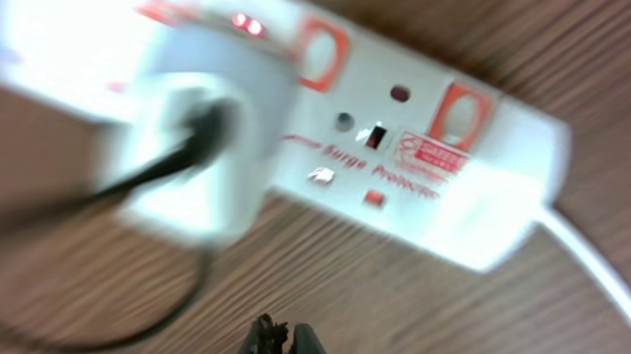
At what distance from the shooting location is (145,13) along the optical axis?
0.427ft

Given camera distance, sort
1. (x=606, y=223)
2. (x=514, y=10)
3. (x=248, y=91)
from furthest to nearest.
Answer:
(x=606, y=223) → (x=514, y=10) → (x=248, y=91)

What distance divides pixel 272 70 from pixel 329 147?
0.151 ft

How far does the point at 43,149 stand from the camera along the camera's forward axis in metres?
0.180

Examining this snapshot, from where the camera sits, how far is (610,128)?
170 mm

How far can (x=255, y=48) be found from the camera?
10.8cm

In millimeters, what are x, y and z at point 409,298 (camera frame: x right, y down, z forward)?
(48, 63, 212)

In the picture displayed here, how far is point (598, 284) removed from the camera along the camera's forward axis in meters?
0.204

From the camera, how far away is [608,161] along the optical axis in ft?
0.577

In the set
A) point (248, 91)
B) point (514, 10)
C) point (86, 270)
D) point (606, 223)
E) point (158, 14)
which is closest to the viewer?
point (248, 91)

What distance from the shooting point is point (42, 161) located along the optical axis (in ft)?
0.600

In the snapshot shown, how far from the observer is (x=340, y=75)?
0.139 meters

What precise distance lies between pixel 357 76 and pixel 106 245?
0.502 ft

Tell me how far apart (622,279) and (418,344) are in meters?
0.103

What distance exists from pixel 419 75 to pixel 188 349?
0.198 m

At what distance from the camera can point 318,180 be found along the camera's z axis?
0.506 ft

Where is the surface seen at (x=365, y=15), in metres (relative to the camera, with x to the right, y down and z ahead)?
(0.018, -0.059, 0.153)

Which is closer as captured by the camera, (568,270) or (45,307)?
(568,270)

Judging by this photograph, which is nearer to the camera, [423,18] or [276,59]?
[276,59]

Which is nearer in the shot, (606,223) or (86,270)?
(606,223)

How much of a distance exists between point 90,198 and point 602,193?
23.1 cm

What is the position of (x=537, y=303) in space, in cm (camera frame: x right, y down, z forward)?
(11.2, 6.4, 21.1)

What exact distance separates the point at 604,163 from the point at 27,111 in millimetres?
246
